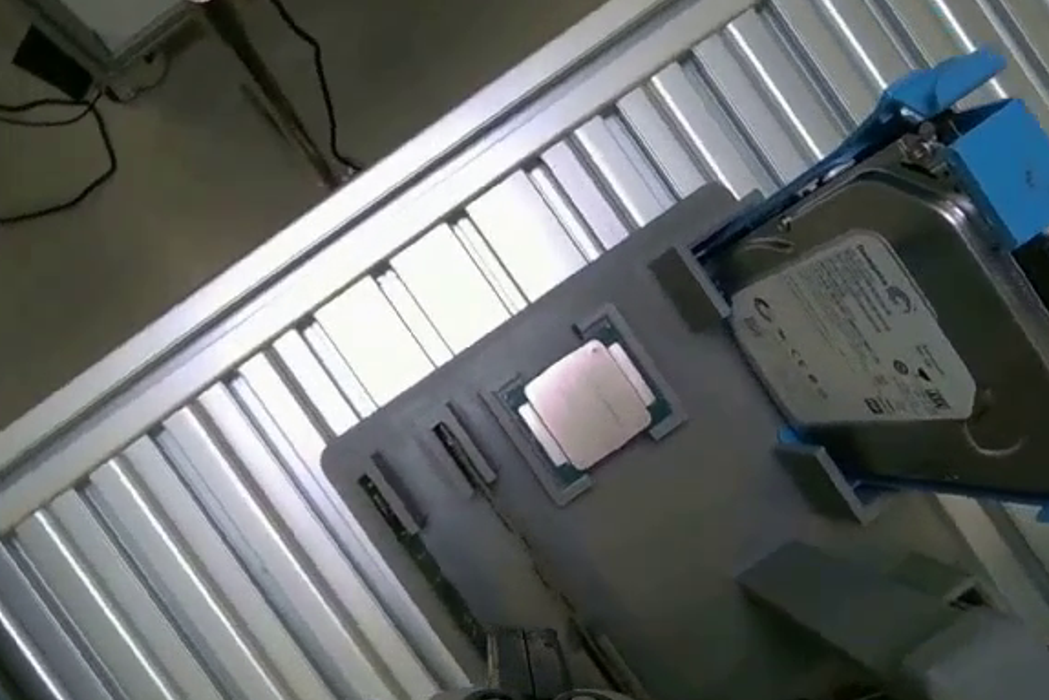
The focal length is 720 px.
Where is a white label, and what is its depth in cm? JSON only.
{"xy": [836, 329], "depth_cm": 22.2}
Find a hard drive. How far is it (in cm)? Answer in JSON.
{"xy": [998, 375], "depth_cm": 17.2}
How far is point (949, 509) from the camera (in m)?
0.306
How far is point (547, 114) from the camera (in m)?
0.307
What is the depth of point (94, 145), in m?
1.185
